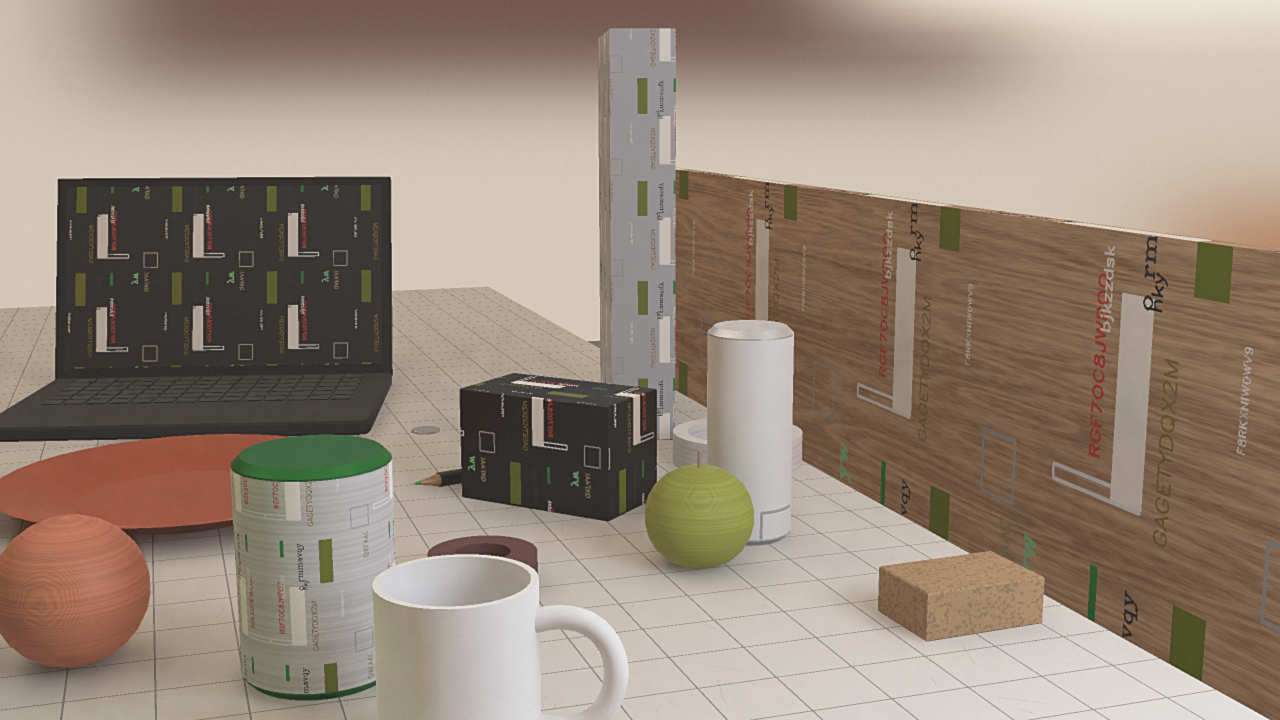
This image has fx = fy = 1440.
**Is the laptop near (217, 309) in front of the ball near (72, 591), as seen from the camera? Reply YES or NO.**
NO.

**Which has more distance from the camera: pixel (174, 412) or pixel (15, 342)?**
Pixel (15, 342).

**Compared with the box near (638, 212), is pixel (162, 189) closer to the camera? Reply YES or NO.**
NO.

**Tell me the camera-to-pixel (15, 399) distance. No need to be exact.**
1.3 meters.

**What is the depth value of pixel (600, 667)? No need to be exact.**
0.7 meters.

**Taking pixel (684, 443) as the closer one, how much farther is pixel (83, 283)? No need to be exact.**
0.3 meters.

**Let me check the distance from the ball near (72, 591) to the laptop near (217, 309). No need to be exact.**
0.7 meters.

